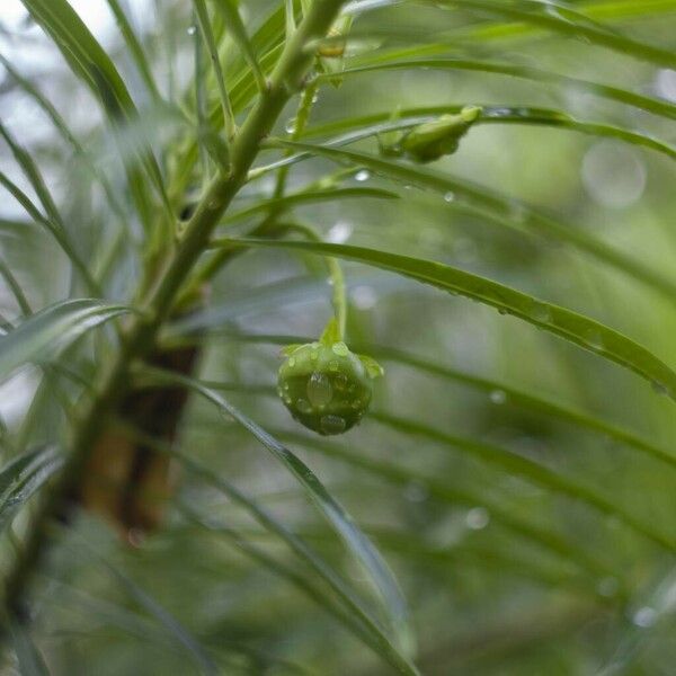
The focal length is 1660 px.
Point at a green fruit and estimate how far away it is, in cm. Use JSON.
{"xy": [326, 385], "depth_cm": 39.4}
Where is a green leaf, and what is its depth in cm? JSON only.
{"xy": [459, 496], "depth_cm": 49.4}
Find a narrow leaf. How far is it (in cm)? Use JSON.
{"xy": [317, 497], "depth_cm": 36.1}
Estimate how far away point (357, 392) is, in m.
0.40
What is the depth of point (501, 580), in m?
0.66
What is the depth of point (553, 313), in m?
0.36
